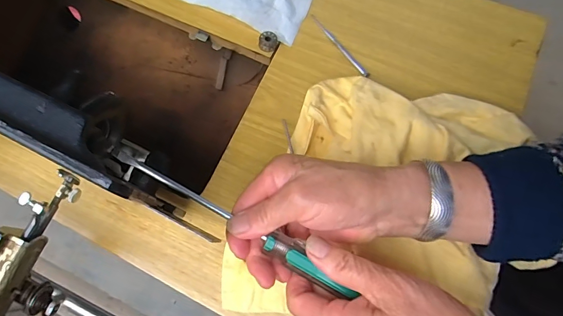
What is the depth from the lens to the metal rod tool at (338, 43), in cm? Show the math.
Edge pixels: (310, 15), (368, 77)
Physical span across the line of sight ≈ 9.5 cm
Span in the image = √((368 - 310)² + (77 - 15)²) = 85 px
Focal length ≈ 380 px
Distance = focal length · physical span / span in the image = 380 · 9.5 / 85 = 42.5 cm
